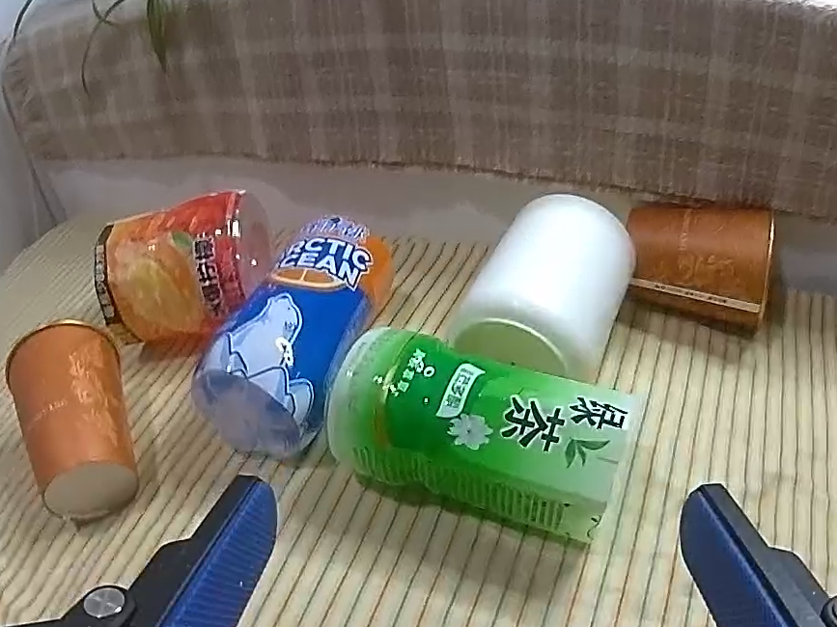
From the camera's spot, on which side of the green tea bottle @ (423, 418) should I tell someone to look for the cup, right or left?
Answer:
left
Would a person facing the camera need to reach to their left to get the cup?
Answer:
no
